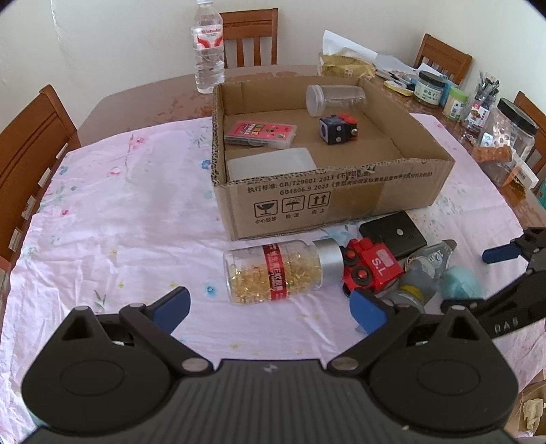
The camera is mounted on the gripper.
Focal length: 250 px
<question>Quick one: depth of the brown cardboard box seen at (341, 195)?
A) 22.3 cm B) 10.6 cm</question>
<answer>A</answer>
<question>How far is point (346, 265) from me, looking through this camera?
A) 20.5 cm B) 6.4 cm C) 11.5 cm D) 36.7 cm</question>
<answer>A</answer>
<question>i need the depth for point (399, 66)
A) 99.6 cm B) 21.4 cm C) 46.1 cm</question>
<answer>A</answer>
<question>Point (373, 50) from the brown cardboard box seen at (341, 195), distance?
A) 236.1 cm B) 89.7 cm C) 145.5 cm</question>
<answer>C</answer>
